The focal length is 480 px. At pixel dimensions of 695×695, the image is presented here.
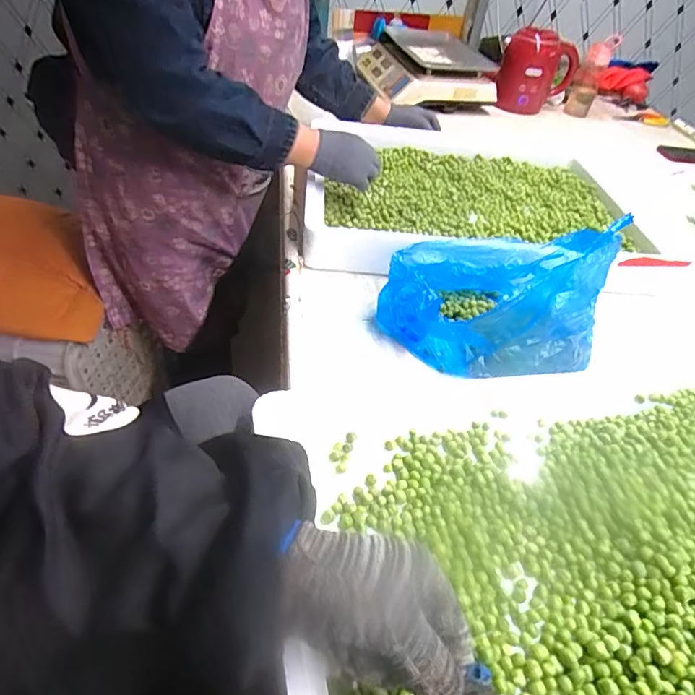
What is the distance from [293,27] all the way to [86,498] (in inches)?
26.72

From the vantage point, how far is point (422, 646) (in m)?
0.230

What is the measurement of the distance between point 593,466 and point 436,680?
0.306 metres

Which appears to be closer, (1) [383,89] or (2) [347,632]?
(2) [347,632]

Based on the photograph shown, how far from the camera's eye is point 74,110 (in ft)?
2.445

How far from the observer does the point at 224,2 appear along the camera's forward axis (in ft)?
1.885

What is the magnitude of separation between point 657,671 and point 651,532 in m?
0.104

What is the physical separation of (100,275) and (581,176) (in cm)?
95.0

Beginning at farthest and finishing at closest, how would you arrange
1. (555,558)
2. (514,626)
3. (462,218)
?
1. (462,218)
2. (555,558)
3. (514,626)

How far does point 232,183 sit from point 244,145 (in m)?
0.171

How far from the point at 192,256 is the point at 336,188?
288 millimetres

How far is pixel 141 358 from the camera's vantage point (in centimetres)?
105.3

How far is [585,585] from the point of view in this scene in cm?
36.9

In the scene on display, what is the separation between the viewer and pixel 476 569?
14.48 inches

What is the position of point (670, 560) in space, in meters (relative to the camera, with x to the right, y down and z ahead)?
(0.254, 0.167, 0.377)

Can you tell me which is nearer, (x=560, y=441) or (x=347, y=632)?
(x=347, y=632)

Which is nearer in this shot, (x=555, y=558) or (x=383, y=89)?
(x=555, y=558)

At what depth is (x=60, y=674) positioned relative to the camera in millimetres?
367

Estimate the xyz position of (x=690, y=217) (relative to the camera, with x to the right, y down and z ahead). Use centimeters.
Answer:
(67.7, -25.6, 94.5)

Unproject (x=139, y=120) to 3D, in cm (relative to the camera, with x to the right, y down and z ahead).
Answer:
(-28.8, -31.4, 66.0)

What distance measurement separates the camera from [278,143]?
2.151 feet

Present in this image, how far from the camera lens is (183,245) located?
0.838m

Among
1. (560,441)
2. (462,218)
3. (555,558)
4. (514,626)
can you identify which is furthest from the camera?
(462,218)
